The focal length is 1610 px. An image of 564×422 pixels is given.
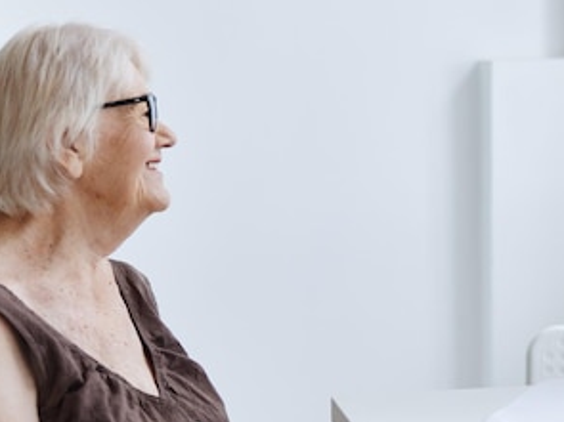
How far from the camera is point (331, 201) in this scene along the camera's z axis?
3.70m

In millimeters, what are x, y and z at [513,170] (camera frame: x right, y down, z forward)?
(535, -93, 3695)

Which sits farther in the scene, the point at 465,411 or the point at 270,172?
the point at 270,172

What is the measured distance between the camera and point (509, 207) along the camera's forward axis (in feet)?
12.1

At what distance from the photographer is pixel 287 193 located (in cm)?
368

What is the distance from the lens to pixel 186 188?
3643 millimetres

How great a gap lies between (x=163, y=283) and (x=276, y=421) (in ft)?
1.36

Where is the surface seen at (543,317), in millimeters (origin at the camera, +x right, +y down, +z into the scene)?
(613, 251, 3726)

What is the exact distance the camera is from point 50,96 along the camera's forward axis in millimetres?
1986

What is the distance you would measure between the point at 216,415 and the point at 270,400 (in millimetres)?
1615

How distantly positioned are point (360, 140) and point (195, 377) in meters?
1.60

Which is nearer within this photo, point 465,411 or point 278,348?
point 465,411

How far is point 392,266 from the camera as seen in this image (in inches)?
147

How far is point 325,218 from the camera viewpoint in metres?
3.70

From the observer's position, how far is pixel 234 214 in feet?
12.0

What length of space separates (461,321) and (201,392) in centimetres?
171

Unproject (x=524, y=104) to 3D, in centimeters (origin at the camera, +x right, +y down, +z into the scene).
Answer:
(56, -25, 369)

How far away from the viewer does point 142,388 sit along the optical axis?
205 centimetres

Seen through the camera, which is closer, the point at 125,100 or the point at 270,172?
the point at 125,100

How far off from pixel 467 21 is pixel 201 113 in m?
0.65

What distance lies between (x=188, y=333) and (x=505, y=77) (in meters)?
0.93
